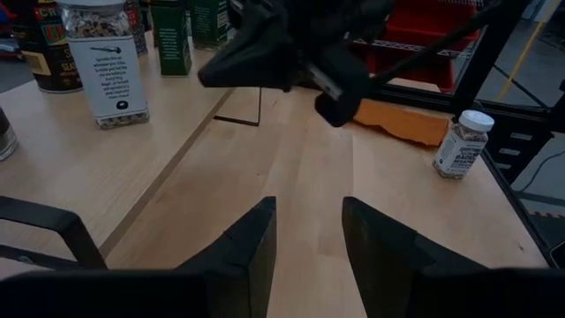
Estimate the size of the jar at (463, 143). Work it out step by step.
Real size ≈ 11.5 cm
Opposite edges: (445, 177), (481, 112)
Size in pixels = √((481 - 445)² + (177 - 112)²) = 74 px
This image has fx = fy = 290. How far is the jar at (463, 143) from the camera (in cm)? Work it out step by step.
Distance from the camera = focal length × real size / size in pixels = 290 × 11.5 / 74 = 45.1 cm
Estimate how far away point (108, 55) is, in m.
0.21
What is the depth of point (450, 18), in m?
1.92
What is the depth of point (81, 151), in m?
0.22
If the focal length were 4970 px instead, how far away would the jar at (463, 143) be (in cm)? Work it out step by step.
Distance from the camera = focal length × real size / size in pixels = 4970 × 11.5 / 74 = 772.4 cm
